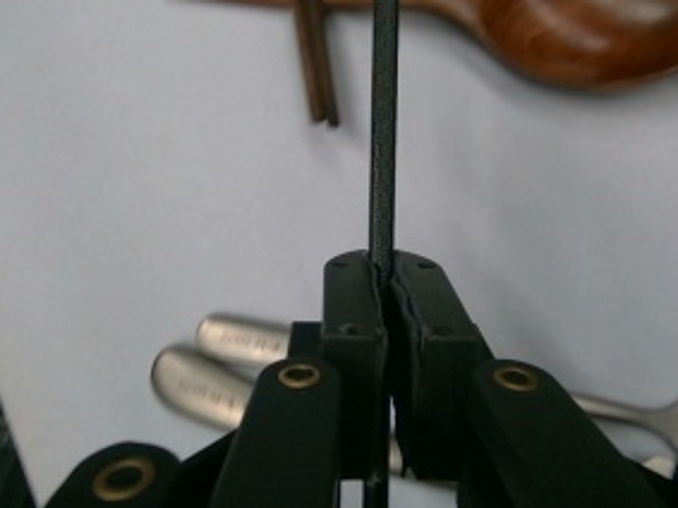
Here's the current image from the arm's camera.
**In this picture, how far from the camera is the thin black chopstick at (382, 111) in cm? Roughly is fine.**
9 centimeters

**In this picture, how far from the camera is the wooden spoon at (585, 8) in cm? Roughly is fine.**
15 centimeters

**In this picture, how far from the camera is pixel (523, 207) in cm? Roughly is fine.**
15 centimeters

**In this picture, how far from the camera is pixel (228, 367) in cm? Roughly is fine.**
15 centimeters

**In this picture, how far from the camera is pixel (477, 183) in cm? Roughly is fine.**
16 centimeters

